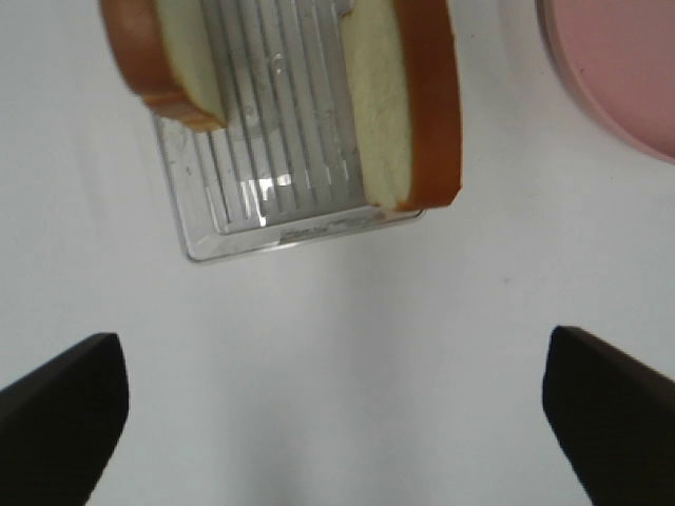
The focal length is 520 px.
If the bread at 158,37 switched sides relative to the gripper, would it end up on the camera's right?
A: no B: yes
B

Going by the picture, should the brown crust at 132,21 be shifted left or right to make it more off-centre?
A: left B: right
A

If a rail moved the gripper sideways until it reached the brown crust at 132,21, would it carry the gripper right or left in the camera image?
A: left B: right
A

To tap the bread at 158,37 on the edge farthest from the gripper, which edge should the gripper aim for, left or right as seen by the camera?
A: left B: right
A

